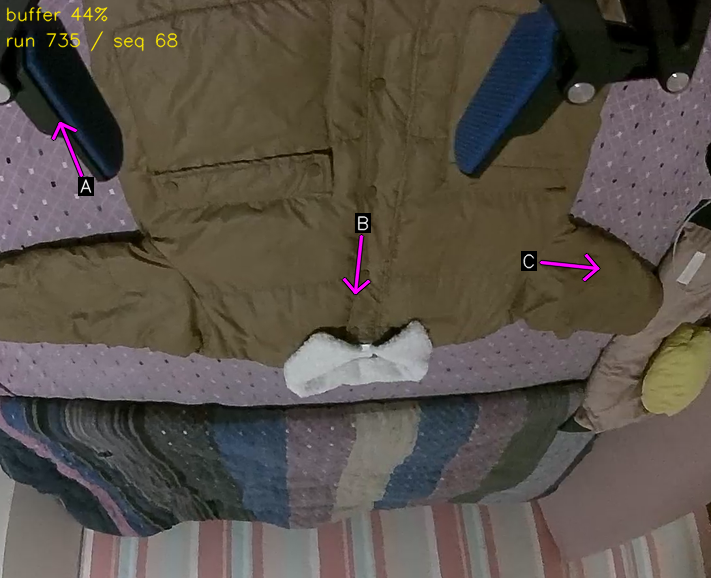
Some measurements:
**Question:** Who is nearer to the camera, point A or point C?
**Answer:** point A

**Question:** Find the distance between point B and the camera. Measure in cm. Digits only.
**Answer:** 60.4

